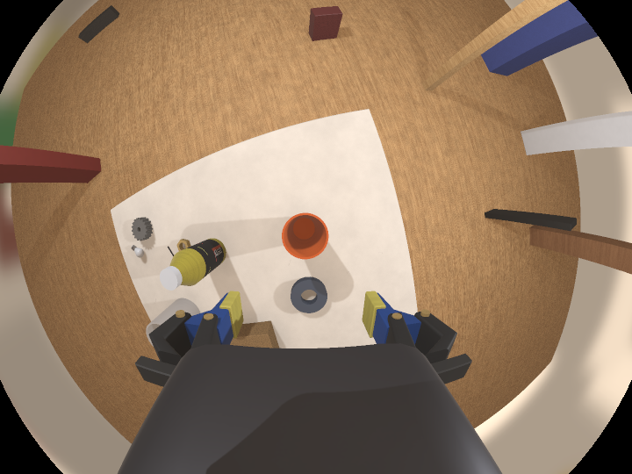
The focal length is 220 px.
Prompt: quick q: the gear @ 141,228 under 70 cm from the cam? True or false?
Response: true

Prompt: The nut @ 181,242 is how far from the camera (centimeters)? Number only.
Response: 37.3

Prompt: Less than 10 cm between the lens and the bottle @ 193,263? True or false?
Response: false

Prompt: Estimate the distance between the camera and the bulb @ 138,251. In centimeters, please. Number only.
Response: 36.2

Prompt: Say the depth of the cup @ 305,236. In centimeters, please. Number only.
Response: 39.9

